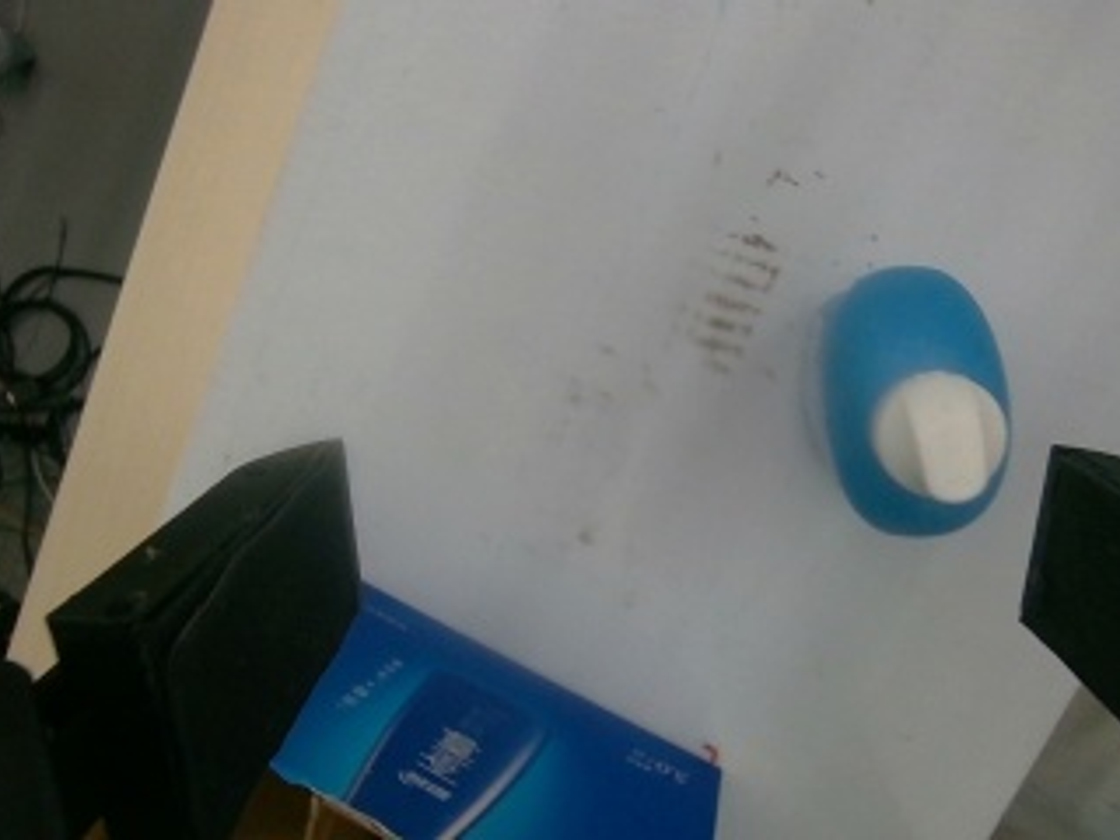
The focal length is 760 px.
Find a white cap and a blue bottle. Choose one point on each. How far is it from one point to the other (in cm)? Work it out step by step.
White cap: at (939, 432), depth ~ 19.3 cm
Blue bottle: at (915, 390), depth ~ 20.2 cm
Difference across the image ~ 1.1 cm
Depth difference = 20.2 - 19.3 = 0.9 cm
Straight-line distance = sqrt(difference across the image**2 + depth difference**2) = sqrt(1.1**2 + 0.9**2) = 1.4 cm
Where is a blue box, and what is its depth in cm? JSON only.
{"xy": [439, 743], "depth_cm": 33.2}
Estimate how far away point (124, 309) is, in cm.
47.6
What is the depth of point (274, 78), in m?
0.435
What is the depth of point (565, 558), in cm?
41.9
